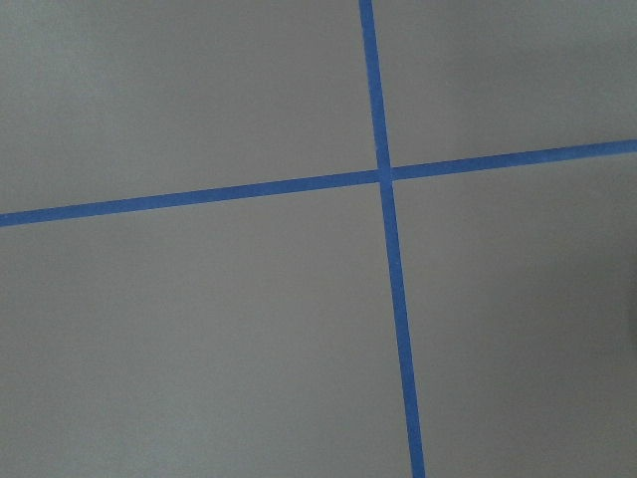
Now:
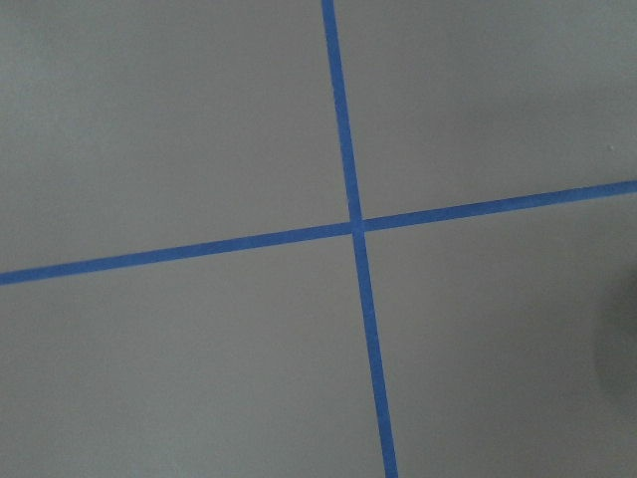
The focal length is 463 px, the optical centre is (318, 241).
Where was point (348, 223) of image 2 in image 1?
[376, 171]
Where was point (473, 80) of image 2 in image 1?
[512, 23]
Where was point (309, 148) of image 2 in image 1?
[337, 91]
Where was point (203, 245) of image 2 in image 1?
[224, 190]
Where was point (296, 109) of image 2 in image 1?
[324, 49]
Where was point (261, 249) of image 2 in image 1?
[284, 196]
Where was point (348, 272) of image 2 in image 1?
[375, 222]
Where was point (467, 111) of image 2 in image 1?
[504, 55]
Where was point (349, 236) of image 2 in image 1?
[377, 185]
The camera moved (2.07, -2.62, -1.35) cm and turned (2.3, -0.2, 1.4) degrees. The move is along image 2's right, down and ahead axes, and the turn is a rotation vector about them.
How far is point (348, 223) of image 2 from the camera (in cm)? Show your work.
Same point in image 1: (376, 171)
Lens distortion: small
Without the rotation = (376, 171) rotated by (-2.3, 0.2, -1.4) degrees = (376, 188)
Parallax in y = 188 - 223 = -35 px
Pixels from centre = 188 - 241 = -53 px
Depth = (focal length * move down - pixels from centre * move ahead) / parallax = (463 * (-2.62) - (-53) * (-1.35)) / (-35) = (-1213.06 - 71.55) / (-35) = -1284.61 / (-35) = 36.7 cm
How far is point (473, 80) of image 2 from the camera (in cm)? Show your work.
Same point in image 1: (512, 23)
Lens distortion: small
Without the rotation = (512, 23) rotated by (-2.3, 0.2, -1.4) degrees = (505, 40)
Parallax in y = 40 - 80 = -40 px
Pixels from centre = 40 - 241 = -201 px
Depth = (focal length * move down - pixels from centre * move ahead) / parallax = (463 * (-2.62) - (-201) * (-1.35)) / (-40) = (-1213.06 - 271.35) / (-40) = -1484.41 / (-40) = 37.1 cm
